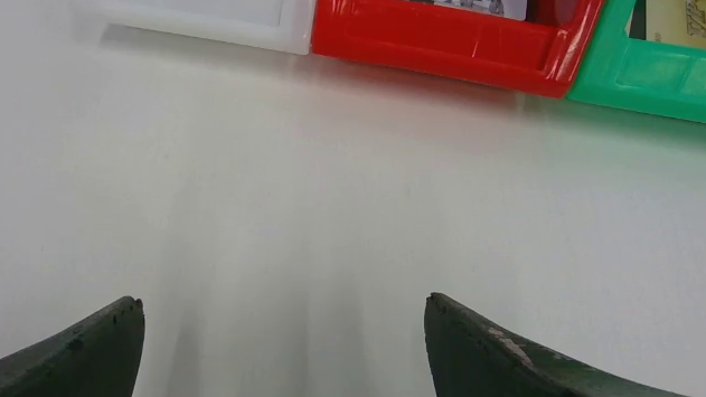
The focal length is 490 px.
**Which direction and how far sideways to align the fingertips with the red bin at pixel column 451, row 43? Answer in mm.**
Looks like 76 mm to the right.

**Which direction and how far sideways to align the fingertips with the gold card? Answer in mm.**
Looks like 223 mm to the right.

**Along the tool's pointing axis, how far past the tip is the red bin? Answer in mm.**
About 130 mm.

